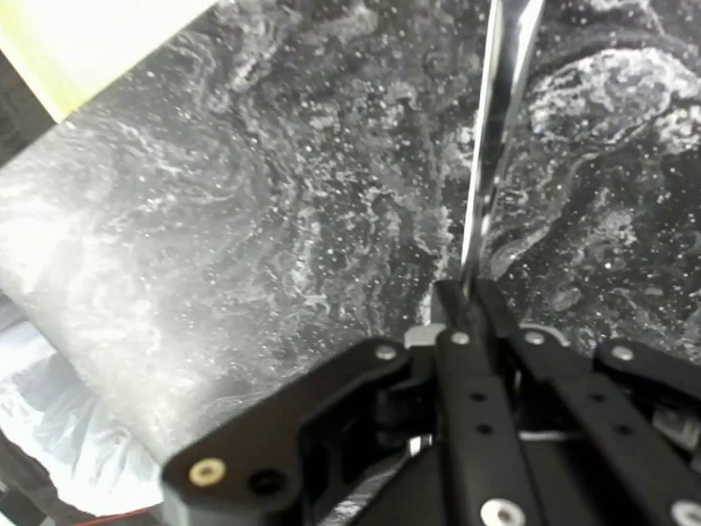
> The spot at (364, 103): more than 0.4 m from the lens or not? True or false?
false
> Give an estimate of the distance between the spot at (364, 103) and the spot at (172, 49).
approx. 0.091 m
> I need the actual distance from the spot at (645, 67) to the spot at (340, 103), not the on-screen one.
approx. 0.121 m
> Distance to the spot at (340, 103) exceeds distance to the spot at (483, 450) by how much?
approx. 0.152 m
